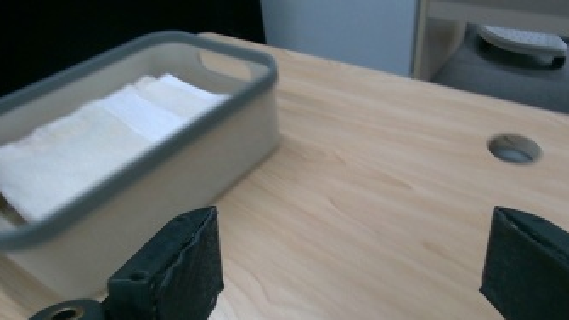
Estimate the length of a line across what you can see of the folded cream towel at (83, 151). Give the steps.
True span ≈ 20.3 cm
Edges: (1, 190), (212, 92)
Span in pixels = √((212 - 1)² + (190 - 92)²) = 233 px
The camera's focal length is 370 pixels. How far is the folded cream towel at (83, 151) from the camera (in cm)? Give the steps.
Distance = focal length × true span / span in pixels = 370 × 20.3 / 233 = 32.2 cm
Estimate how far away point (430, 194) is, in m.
0.327
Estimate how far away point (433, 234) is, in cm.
29.6
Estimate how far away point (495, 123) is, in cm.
39.5
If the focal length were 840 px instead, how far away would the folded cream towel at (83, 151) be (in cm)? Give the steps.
Distance = focal length × true span / span in pixels = 840 × 20.3 / 233 = 73.2 cm
